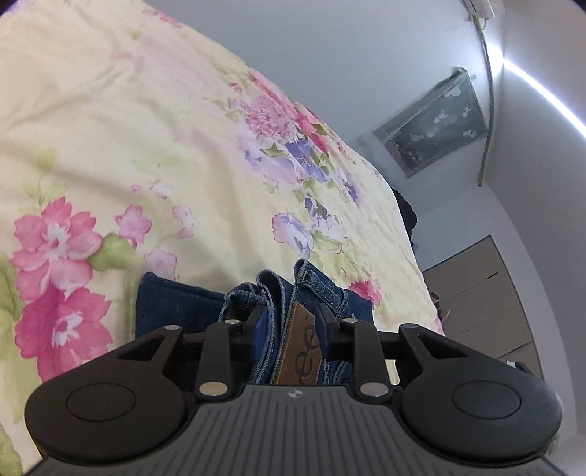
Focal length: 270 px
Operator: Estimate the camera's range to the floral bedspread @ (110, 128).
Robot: 19.7 centimetres
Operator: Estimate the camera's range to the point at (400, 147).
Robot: 224.1 centimetres
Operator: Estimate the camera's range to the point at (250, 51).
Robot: 129.9 centimetres
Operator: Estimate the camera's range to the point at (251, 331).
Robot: 10.1 centimetres
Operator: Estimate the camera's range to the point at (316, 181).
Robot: 48.6 centimetres
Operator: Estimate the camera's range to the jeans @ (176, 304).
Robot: 17.8 centimetres
